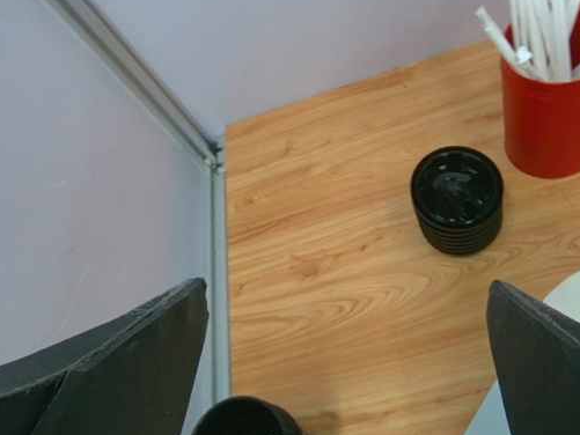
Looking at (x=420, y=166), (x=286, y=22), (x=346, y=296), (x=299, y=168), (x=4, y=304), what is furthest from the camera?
(x=299, y=168)

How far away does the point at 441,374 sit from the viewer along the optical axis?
0.480 m

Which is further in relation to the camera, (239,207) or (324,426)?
(239,207)

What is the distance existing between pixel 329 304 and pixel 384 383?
0.363ft

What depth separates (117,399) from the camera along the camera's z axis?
0.312 feet

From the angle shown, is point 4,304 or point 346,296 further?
point 346,296

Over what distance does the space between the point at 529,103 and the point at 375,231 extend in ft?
0.732

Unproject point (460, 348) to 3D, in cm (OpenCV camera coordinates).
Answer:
(17.2, 13.3, 48.3)

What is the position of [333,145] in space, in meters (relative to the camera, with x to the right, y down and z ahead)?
(0.061, -0.097, 0.676)

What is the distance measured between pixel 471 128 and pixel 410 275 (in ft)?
0.680

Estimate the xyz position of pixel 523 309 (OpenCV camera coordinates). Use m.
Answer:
(0.055, 0.022, 0.112)

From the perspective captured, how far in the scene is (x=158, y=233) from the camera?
63.5 centimetres

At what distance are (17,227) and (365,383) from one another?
0.350 m

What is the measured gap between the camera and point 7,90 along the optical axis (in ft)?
1.578

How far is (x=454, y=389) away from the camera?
46.8 cm

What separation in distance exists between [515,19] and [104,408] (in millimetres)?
494

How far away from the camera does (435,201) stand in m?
0.485

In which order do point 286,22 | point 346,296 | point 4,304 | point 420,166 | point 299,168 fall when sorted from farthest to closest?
point 299,168 → point 286,22 → point 346,296 → point 420,166 → point 4,304

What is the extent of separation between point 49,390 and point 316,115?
66.7cm

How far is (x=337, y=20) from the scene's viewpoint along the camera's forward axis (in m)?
0.634

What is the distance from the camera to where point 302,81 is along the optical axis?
2.336 feet

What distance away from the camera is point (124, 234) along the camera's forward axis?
1.882 feet

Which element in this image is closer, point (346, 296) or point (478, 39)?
point (346, 296)
